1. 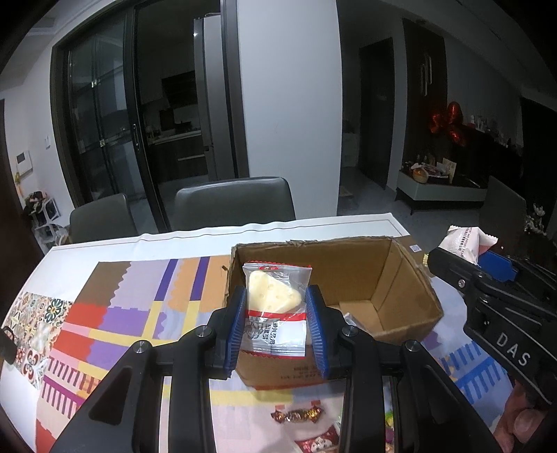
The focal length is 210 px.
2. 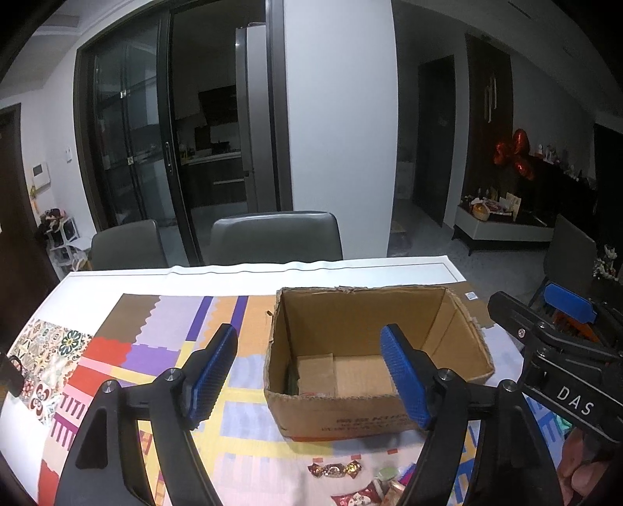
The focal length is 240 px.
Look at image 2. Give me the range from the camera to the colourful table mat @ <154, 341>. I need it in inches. 15.6 inches
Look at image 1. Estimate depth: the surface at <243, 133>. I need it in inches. 44.6 inches
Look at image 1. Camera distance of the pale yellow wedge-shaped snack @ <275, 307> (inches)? 4.3 inches
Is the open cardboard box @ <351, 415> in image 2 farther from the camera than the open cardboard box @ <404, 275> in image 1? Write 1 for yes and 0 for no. 0
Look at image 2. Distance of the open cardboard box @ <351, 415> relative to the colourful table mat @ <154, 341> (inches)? 16.0 inches
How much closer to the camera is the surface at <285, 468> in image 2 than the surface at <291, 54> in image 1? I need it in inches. 25.6 inches
